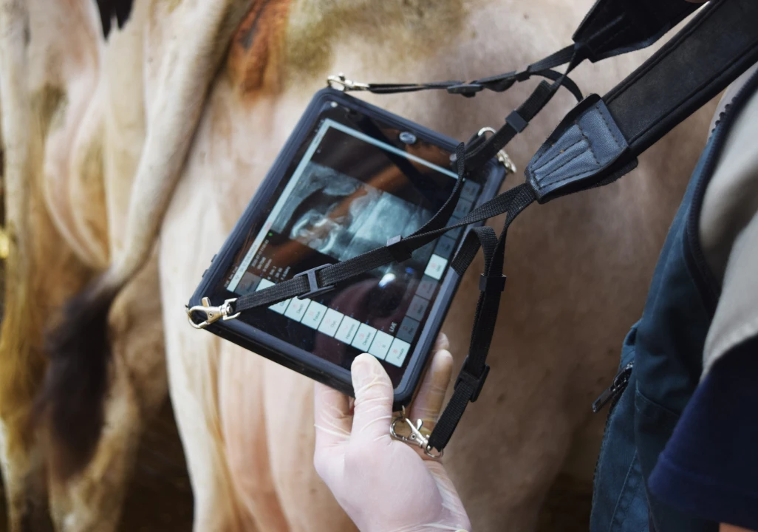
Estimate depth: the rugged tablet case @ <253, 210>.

599 mm

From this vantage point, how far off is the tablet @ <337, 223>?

609 mm

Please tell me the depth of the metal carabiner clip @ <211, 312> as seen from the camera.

558 mm

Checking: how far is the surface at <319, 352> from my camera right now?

574 mm

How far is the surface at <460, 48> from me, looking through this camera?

689 mm

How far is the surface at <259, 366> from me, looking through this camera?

672 mm

